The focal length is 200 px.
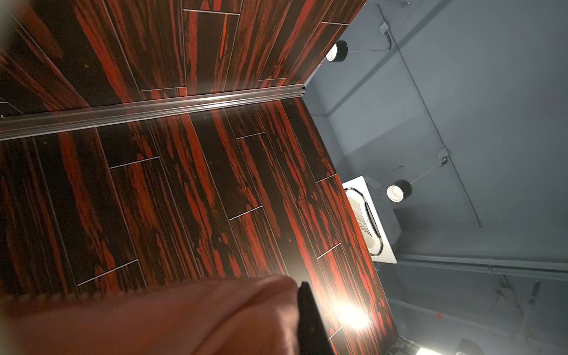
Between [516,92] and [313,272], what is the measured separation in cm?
224.6

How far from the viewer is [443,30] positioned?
1.910m

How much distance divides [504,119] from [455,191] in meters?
0.754

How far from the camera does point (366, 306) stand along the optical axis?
0.725m

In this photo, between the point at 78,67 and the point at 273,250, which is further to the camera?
the point at 273,250

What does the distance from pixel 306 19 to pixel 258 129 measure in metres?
0.333

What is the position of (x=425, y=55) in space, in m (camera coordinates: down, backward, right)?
(-1.223, -2.075, 1.371)

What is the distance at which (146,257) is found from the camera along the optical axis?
19.27 inches

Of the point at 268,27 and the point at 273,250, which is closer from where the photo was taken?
the point at 268,27

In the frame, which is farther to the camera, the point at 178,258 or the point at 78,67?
the point at 178,258

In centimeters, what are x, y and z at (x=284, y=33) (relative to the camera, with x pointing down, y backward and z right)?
(-35.9, -51.8, -2.2)

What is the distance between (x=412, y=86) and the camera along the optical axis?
2.250 m

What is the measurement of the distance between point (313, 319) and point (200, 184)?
0.584m

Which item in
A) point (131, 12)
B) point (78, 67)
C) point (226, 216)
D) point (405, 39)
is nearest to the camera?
point (131, 12)

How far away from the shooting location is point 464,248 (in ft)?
6.227

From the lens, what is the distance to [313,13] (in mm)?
491

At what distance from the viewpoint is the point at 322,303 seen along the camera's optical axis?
2.148 ft

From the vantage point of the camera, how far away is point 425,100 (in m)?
2.181

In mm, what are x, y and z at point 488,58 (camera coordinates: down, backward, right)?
(-1000, -1722, 1682)

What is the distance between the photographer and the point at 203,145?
61.3 cm

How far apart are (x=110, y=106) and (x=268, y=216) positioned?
1.644ft

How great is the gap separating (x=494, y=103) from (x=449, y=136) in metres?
0.412

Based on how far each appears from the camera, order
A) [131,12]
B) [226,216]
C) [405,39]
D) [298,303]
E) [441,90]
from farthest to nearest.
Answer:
1. [405,39]
2. [441,90]
3. [226,216]
4. [131,12]
5. [298,303]
